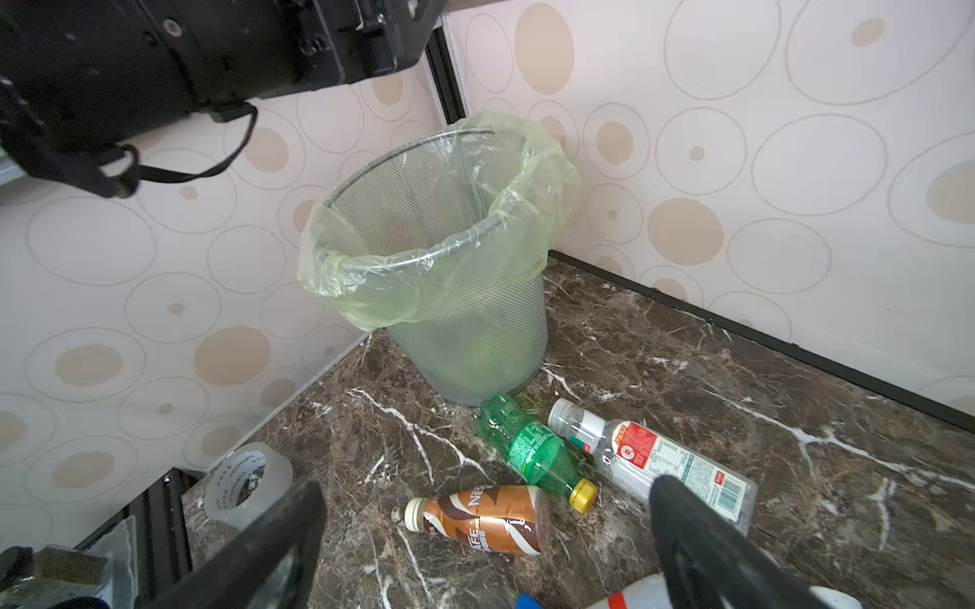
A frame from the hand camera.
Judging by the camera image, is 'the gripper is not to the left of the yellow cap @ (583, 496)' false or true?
false

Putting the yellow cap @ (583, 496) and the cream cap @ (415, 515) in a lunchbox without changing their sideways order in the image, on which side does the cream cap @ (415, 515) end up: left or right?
left

